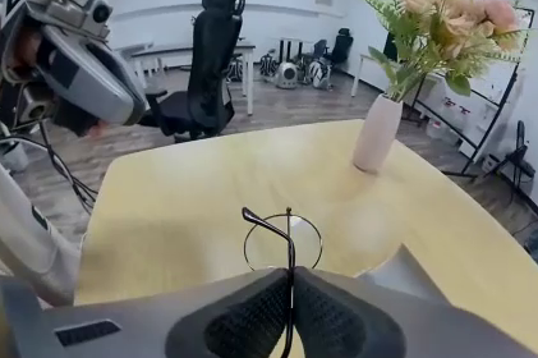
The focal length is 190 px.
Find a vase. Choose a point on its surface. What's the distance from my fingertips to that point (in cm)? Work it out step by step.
Where the fingertips would meet: at (279, 264), depth ≈ 10.7 cm
Vase: at (381, 125), depth ≈ 28.4 cm
Forward = object depth − fingertip depth = 28.4 − 10.7 = 17.7 cm
Right of the fingertips ≈ 14.8 cm
Down from the fingertips ≈ -12.7 cm
Distance = √(forward² + right² + down²) = √(17.7² + 14.8² + (-12.7)²) = 26.3 cm
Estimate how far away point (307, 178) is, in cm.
30.4
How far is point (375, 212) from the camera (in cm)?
26.0
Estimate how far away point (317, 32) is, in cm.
405.9
